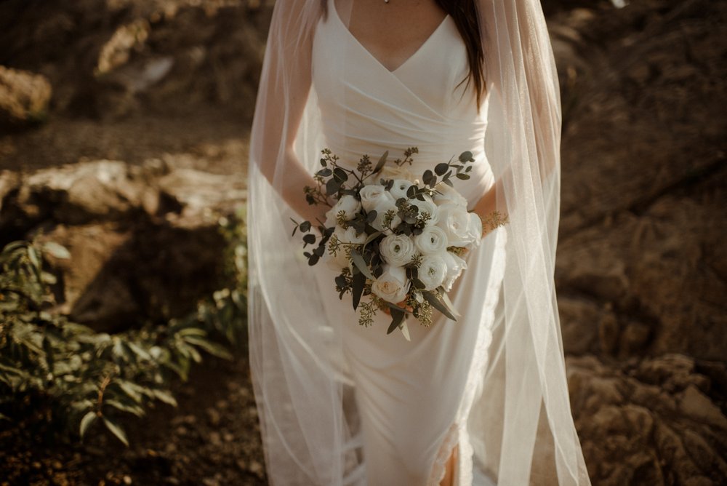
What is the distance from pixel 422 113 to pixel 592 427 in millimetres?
1841

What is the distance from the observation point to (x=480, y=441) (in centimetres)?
244

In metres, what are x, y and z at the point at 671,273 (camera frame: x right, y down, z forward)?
(1.91, 0.19, 2.81)

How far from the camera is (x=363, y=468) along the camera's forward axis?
230cm

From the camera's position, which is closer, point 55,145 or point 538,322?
point 538,322

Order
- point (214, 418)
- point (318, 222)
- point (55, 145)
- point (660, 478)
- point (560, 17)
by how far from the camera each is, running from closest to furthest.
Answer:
point (318, 222) → point (660, 478) → point (214, 418) → point (55, 145) → point (560, 17)

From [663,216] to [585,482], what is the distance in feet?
7.02

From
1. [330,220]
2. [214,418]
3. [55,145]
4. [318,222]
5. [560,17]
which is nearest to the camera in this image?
[330,220]

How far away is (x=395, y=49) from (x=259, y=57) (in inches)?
184

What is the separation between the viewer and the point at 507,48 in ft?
5.25

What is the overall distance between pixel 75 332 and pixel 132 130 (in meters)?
3.21

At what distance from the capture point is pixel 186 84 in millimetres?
5605

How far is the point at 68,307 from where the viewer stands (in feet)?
9.04

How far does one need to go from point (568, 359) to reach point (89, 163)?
3.59m

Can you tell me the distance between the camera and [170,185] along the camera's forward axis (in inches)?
138

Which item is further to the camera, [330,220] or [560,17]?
[560,17]

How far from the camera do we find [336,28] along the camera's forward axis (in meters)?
1.63

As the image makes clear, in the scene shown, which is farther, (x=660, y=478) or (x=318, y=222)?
(x=660, y=478)

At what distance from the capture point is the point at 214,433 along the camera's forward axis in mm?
2586

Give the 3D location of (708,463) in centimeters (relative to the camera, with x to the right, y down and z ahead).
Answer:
(156, 100, 205)

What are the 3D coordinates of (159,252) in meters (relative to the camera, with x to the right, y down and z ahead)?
(-1.36, 0.06, 3.01)

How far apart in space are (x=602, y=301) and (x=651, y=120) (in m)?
1.55

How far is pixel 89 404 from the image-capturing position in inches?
80.9
